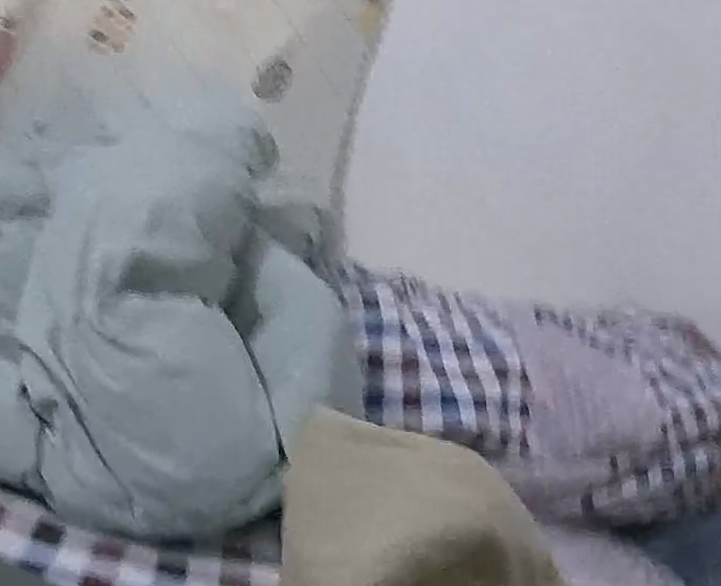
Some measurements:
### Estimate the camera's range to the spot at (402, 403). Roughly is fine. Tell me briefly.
In camera coordinates, the spot at (402, 403) has a depth of 79 centimeters.

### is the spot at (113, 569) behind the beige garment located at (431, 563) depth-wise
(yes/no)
Yes

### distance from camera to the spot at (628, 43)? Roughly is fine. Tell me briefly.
The spot at (628, 43) sits 135 centimeters from the camera.

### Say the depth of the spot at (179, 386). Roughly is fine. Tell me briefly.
The spot at (179, 386) appears at a camera distance of 44 centimeters.

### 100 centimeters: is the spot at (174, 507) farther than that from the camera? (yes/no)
No

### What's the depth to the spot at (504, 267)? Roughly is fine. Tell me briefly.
In this image, the depth of the spot at (504, 267) is roughly 133 centimeters.

